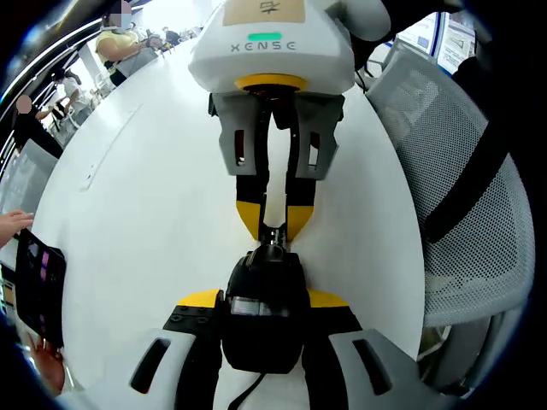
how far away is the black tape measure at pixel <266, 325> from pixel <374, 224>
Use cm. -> About 16.2 cm
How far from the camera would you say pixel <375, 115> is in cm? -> About 26.5 cm
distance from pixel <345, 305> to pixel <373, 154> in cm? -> About 21.7 cm
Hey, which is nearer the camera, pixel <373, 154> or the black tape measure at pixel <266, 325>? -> The black tape measure at pixel <266, 325>
